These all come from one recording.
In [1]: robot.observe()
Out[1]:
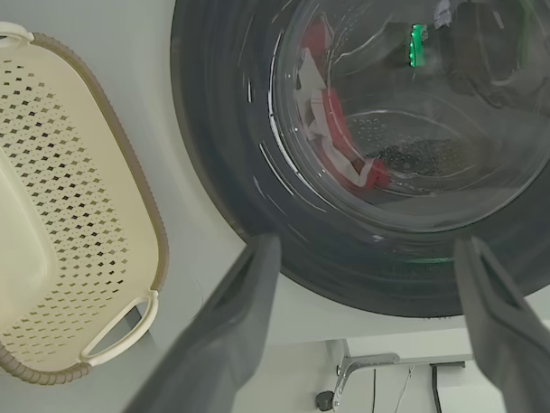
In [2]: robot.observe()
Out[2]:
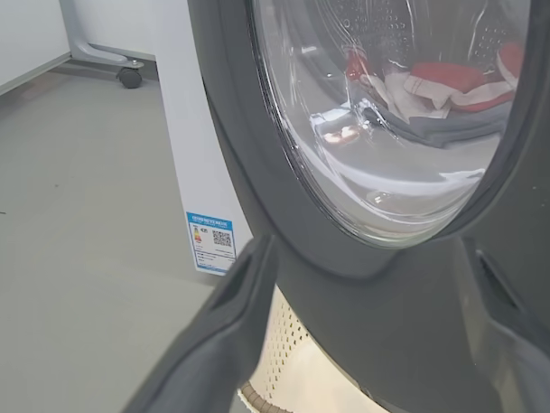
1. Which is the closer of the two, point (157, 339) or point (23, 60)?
point (157, 339)
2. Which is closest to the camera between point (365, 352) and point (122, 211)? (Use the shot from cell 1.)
point (122, 211)
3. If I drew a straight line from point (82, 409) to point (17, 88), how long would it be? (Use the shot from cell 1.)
roughly 39.4 cm
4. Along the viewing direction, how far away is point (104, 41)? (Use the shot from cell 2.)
roughly 125.7 cm
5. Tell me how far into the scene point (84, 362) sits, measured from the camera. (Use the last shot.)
roughly 62.1 cm
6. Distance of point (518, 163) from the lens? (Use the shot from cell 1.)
roughly 42.3 cm
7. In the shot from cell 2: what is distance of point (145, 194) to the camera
roughly 89.8 cm
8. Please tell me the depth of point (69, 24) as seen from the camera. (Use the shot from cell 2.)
roughly 123.5 cm
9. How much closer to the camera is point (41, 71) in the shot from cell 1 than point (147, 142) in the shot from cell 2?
59.4 cm
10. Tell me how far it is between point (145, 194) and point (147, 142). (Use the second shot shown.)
roughly 19.2 cm
